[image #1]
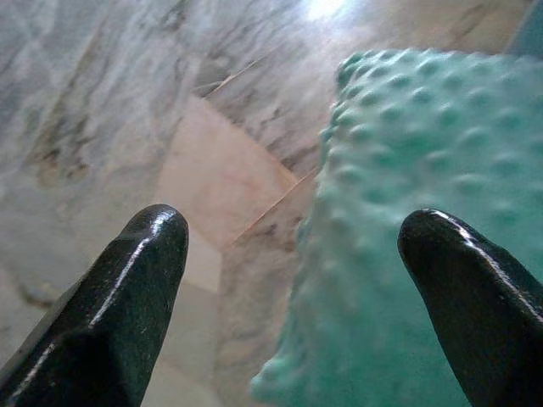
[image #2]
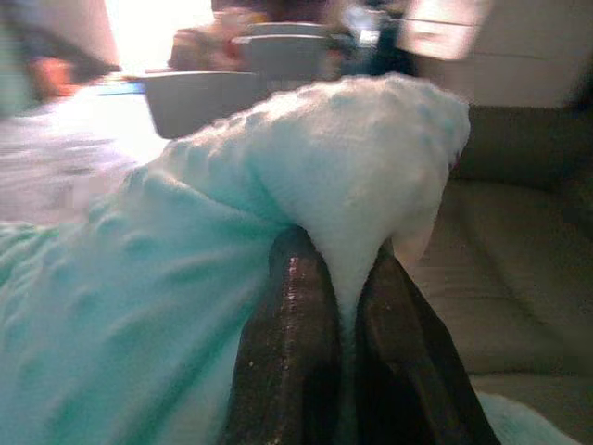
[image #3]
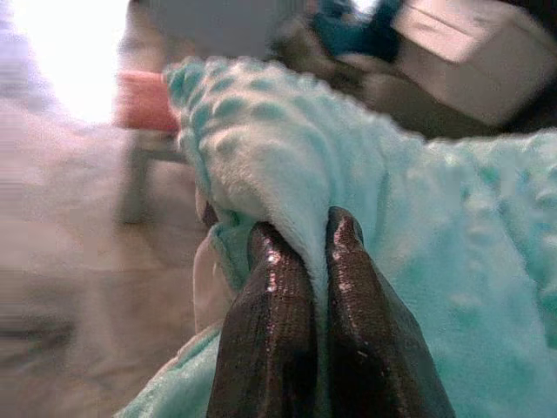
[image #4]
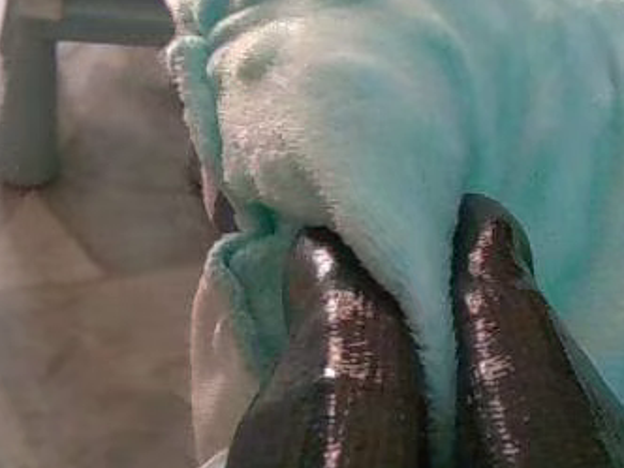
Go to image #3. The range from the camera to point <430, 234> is 4.8in.
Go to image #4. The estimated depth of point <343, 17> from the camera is 4.3in.
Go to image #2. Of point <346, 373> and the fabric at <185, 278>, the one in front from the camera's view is point <346, 373>.
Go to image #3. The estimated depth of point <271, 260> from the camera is 2.8in.
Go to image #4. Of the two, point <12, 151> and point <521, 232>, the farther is point <12, 151>.
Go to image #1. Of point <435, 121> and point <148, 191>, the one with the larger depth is point <148, 191>.
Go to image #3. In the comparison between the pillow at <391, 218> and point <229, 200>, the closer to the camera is point <229, 200>.
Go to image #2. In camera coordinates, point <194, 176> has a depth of 4.7in.
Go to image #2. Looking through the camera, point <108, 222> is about 4.5in away.
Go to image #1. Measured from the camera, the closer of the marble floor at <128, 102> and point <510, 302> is point <510, 302>.
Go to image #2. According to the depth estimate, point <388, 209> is 3.1in from the camera.
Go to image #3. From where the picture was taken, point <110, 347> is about 34.0in away.
